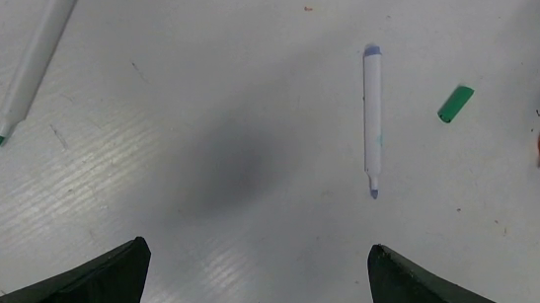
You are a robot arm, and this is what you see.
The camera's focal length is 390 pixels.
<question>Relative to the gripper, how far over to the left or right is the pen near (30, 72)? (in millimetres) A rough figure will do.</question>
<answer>141 to the left</answer>
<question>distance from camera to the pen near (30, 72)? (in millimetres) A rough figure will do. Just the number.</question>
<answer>229</answer>
